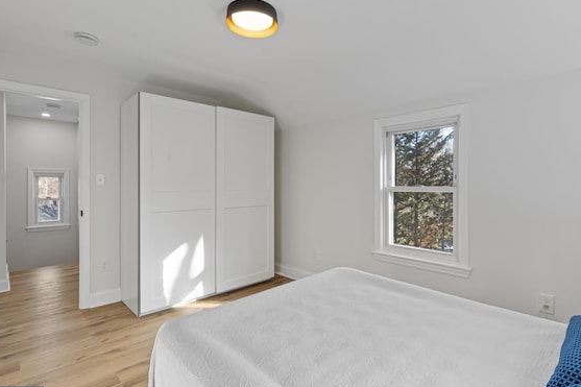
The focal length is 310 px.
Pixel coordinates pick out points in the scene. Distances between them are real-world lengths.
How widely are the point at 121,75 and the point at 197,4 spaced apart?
67.5 inches

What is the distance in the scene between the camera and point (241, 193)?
3.63 meters

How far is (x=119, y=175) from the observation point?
332cm

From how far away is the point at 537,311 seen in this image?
7.10ft

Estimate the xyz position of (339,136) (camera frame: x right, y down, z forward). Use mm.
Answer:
(562, -652, 3439)

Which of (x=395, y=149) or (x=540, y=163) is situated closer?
(x=540, y=163)

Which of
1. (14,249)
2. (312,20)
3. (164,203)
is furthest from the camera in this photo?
(14,249)

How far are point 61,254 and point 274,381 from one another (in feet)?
19.9

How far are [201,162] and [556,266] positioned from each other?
3.18 m

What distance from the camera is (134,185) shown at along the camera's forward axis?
119 inches

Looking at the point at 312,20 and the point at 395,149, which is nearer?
the point at 312,20

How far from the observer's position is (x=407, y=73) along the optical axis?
99.8 inches

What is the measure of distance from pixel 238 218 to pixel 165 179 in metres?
0.93

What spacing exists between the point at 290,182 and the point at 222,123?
1.17m

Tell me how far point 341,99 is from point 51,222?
17.8 ft

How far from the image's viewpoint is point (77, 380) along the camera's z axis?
2.02 m

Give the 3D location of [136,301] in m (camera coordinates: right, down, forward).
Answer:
(-1.44, 1.01, 2.97)

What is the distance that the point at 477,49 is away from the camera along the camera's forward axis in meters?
2.09

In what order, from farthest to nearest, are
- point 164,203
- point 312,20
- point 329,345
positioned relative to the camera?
point 164,203, point 312,20, point 329,345

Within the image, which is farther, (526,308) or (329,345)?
(526,308)

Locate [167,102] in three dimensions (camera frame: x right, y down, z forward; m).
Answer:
(-1.20, -0.89, 3.06)

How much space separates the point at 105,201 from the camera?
3250 mm

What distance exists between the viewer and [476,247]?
8.08 ft
